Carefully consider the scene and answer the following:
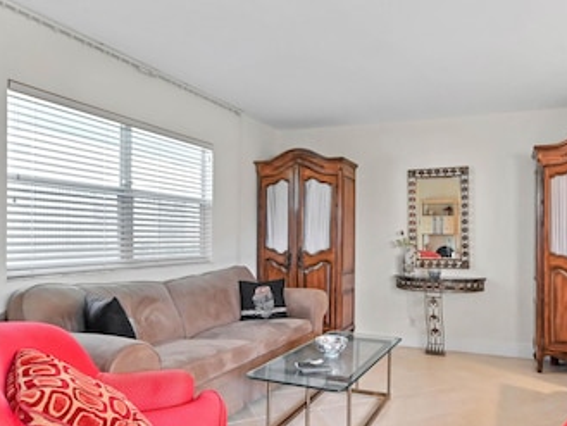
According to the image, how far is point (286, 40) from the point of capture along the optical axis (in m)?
2.96

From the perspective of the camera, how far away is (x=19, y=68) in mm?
2852

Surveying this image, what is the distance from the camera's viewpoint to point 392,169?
4744 millimetres

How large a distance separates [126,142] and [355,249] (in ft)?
8.31

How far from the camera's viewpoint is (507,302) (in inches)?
162

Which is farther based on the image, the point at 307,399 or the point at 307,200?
the point at 307,200

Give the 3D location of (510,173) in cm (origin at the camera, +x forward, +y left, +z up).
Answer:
(417, -228, 39)

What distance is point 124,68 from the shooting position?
3488 millimetres

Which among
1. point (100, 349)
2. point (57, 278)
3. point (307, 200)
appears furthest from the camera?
point (307, 200)

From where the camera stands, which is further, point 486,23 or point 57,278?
point 57,278

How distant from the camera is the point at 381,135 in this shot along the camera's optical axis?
190 inches

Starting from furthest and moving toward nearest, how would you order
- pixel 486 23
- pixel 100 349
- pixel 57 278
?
pixel 57 278, pixel 486 23, pixel 100 349

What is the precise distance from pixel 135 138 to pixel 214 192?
36.6 inches

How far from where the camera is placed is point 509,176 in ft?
13.7

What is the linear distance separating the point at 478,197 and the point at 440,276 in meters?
0.91

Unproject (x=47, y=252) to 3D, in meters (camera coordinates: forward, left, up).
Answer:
(2.99, 1.41, -0.26)

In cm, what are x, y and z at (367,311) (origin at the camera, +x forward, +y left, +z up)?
(480, -97, -110)

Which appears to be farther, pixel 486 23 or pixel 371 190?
pixel 371 190

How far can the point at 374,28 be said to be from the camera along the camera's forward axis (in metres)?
2.69

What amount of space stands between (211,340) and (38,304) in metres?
1.00

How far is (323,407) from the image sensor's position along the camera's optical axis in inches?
115

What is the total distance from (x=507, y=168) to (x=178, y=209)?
3.14 metres

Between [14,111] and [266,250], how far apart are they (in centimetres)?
252
